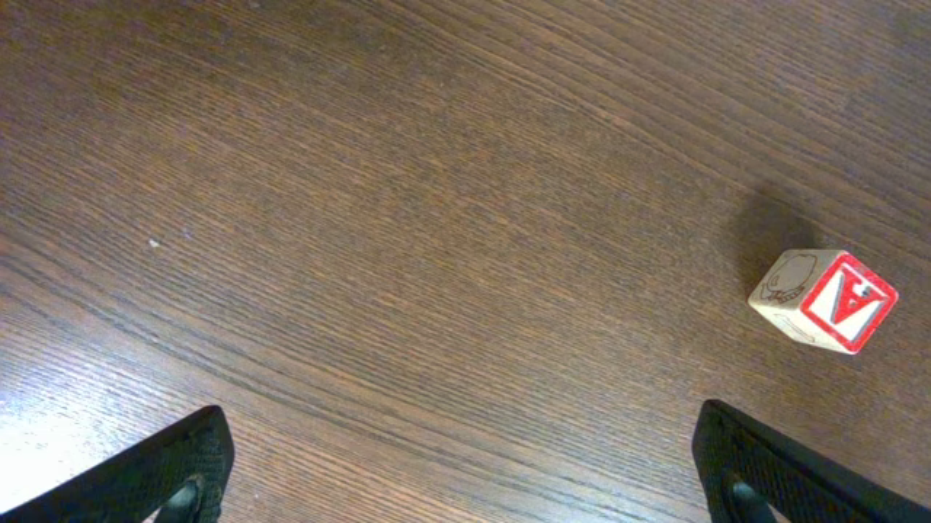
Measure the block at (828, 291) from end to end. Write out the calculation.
Actual size ≈ 4.0 cm
Edge pixels: (793, 338), (854, 258)
Apparent size = √((854 − 793)² + (338 − 258)²) = 101 px
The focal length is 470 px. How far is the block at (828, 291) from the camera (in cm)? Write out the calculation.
Distance = focal length × actual size / apparent size = 470 × 4.0 / 101 = 18.6 cm
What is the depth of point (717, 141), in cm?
20.6
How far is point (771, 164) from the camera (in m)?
0.21
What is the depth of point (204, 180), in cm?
19.6
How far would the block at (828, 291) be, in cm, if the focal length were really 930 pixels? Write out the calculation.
Distance = focal length × actual size / apparent size = 930 × 4.0 / 101 = 36.8 cm
